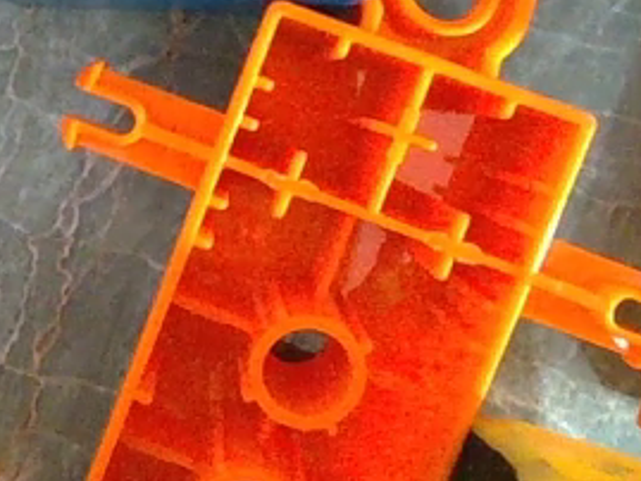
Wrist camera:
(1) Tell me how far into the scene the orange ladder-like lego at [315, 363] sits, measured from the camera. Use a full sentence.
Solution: The distance from the camera to the orange ladder-like lego at [315, 363] comes out to 0.098 metres.
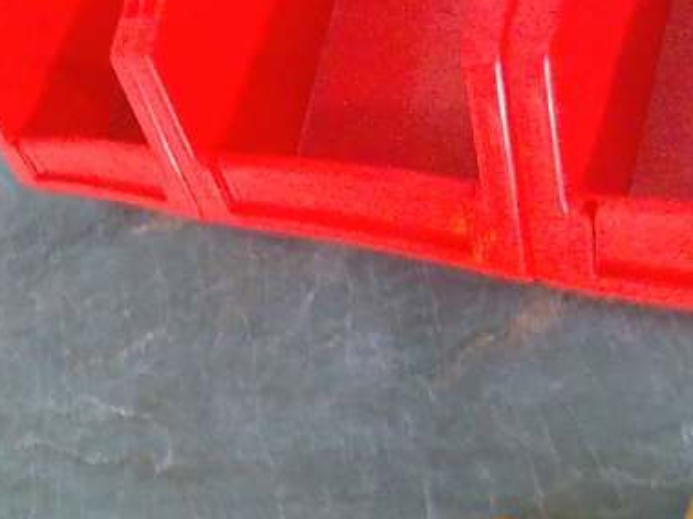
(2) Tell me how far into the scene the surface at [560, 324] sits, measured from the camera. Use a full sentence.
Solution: The distance from the camera to the surface at [560, 324] comes out to 0.210 metres.
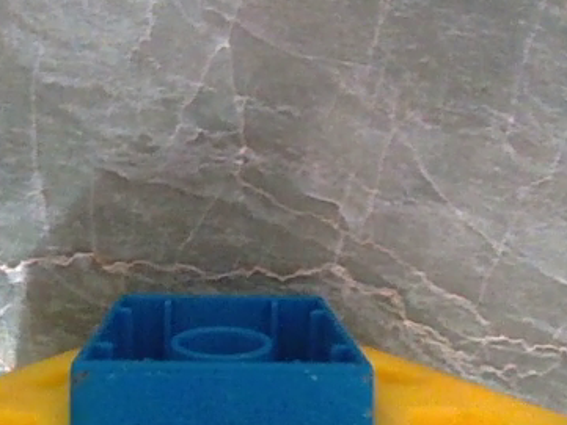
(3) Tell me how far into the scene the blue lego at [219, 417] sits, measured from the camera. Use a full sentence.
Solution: The distance from the camera to the blue lego at [219, 417] comes out to 0.067 metres.
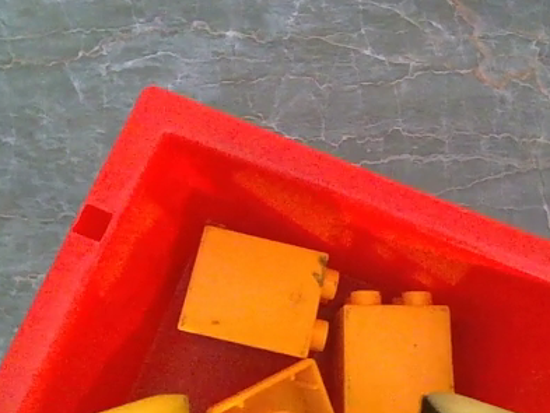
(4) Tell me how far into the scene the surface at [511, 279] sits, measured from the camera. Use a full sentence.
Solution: The distance from the camera to the surface at [511, 279] comes out to 0.125 metres.
